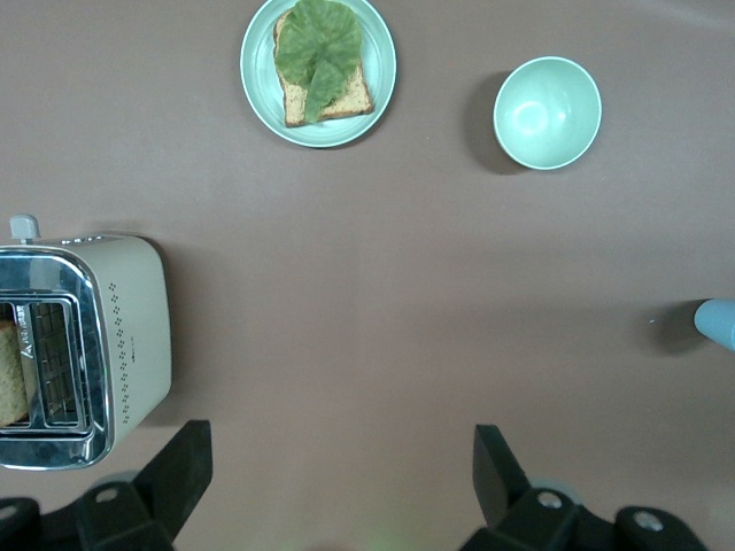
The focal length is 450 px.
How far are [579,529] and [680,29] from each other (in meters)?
0.722

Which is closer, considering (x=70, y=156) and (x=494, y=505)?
(x=494, y=505)

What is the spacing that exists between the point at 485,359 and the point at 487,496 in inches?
21.59

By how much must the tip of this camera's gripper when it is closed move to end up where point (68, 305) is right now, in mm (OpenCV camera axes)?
(-302, -36, 291)

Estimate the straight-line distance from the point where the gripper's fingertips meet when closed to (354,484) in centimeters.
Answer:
58.9

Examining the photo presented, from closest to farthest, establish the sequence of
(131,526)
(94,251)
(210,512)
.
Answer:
(131,526)
(94,251)
(210,512)

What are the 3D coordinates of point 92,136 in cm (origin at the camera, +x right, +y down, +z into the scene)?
(-37.7, -19.5, 59.7)

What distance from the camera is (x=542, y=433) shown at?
0.683 metres

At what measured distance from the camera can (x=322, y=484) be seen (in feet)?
2.272

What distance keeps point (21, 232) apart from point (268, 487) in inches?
19.07

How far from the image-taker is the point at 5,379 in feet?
1.509

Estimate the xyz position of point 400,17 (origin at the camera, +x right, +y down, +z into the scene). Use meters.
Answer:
(0.038, -0.344, 0.578)

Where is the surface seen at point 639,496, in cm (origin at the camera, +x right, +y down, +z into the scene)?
(42.8, 34.5, 70.4)

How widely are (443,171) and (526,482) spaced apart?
0.541 m

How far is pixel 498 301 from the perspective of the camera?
64.5cm

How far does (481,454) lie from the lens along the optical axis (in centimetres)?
13.8

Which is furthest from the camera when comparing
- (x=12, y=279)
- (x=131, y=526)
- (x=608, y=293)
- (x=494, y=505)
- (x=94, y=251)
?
(x=608, y=293)

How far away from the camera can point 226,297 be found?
63.9 centimetres

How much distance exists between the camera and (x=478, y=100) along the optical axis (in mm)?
597

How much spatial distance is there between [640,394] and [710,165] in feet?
1.132

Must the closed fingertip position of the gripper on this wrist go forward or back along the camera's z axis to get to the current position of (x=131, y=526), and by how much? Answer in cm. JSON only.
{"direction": "back", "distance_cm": 7.6}

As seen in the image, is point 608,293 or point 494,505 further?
point 608,293

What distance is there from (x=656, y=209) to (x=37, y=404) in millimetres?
817

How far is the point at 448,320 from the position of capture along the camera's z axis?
0.649 m

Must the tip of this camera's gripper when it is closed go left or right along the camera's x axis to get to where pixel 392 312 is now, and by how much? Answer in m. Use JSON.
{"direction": "right", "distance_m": 0.041}

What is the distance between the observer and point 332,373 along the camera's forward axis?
66.1cm

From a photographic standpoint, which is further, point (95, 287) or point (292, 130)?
point (292, 130)
